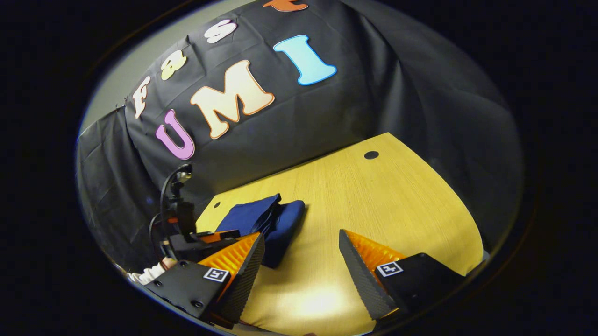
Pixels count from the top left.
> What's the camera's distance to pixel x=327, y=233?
34.5 centimeters.
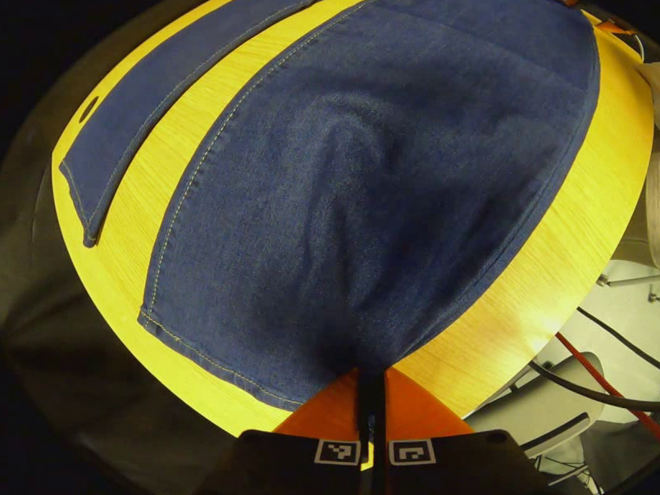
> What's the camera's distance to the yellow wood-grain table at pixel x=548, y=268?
9.4 centimeters.
